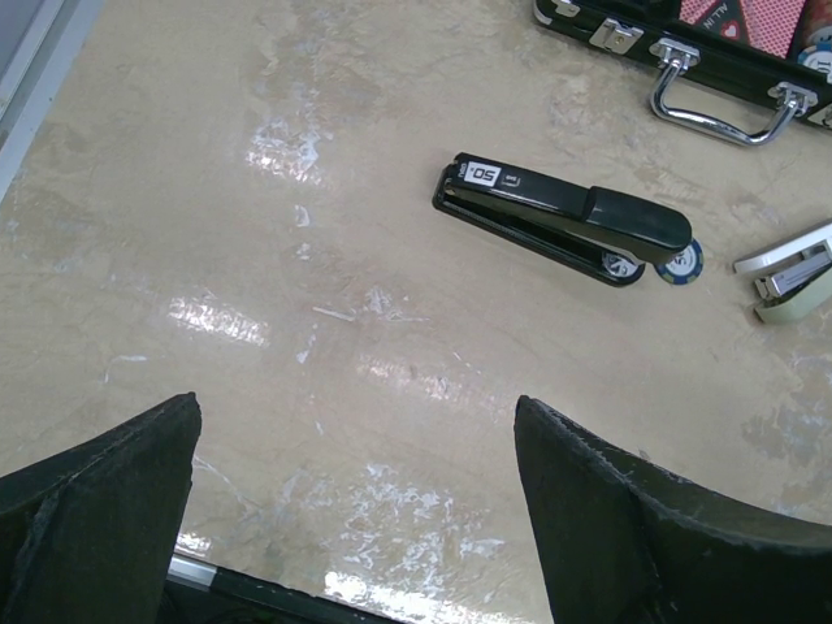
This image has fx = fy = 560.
- depth at the stapler at (602, 230): 0.319 m
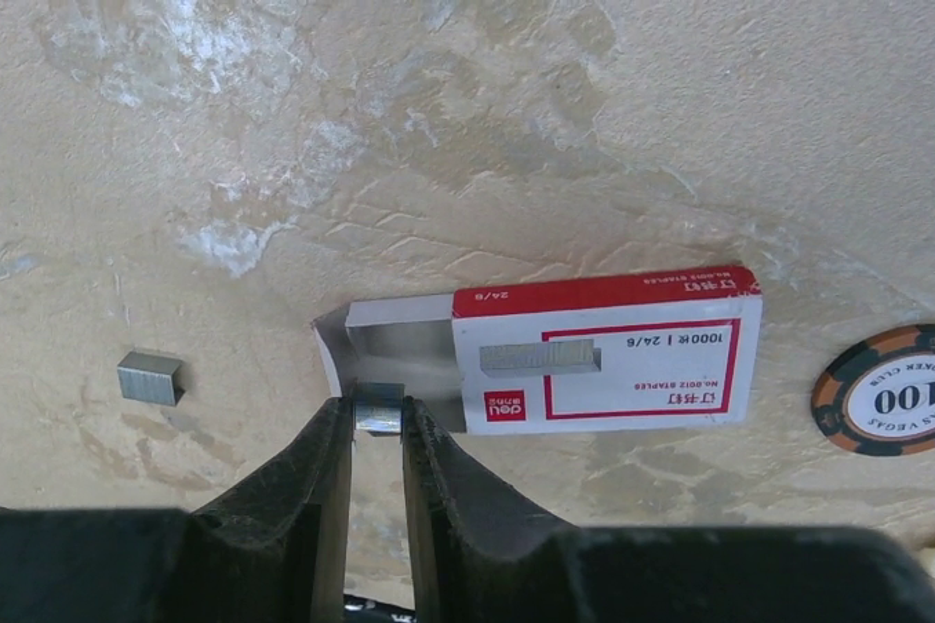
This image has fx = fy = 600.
- depth at the red-and-white cardboard box: 0.141 m
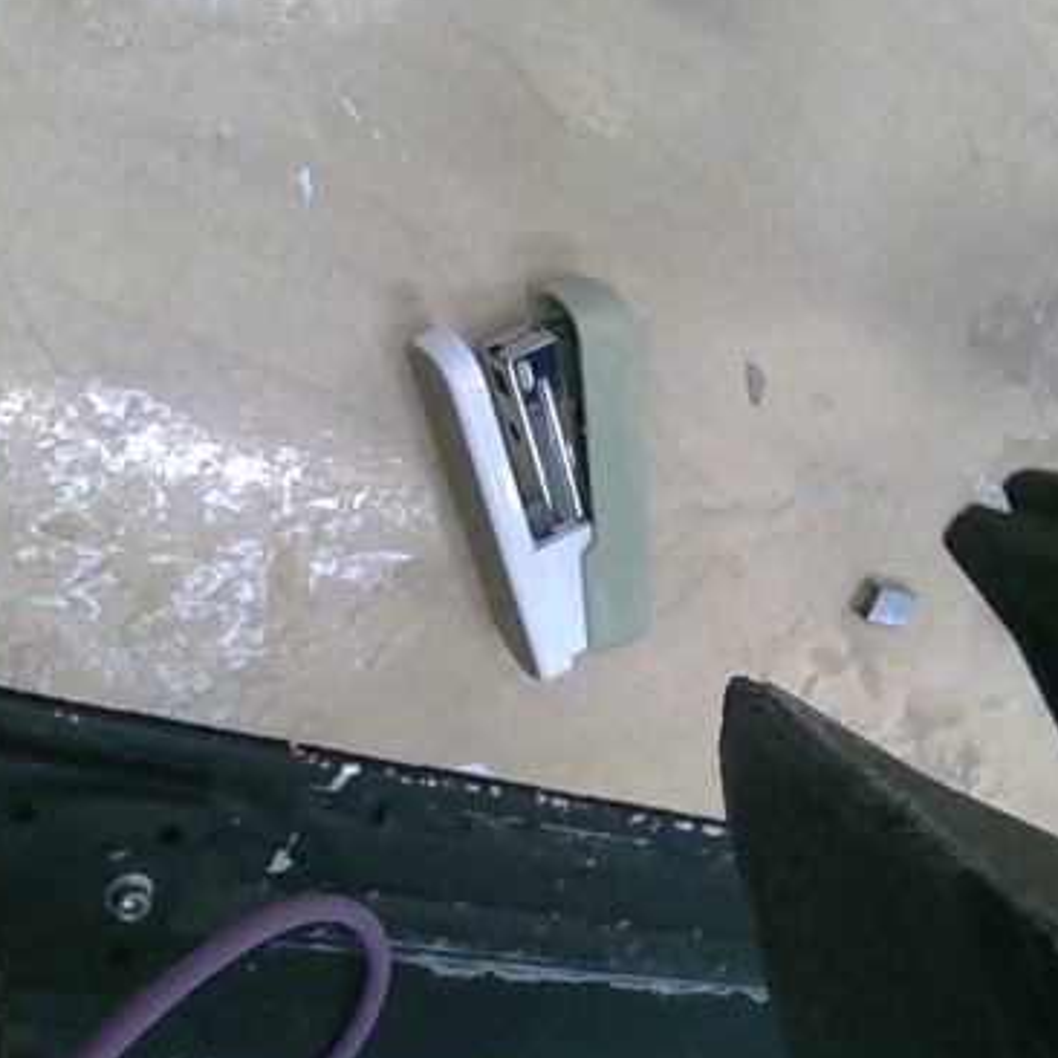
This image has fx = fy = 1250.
- depth at the stapler at (533, 391): 0.316 m
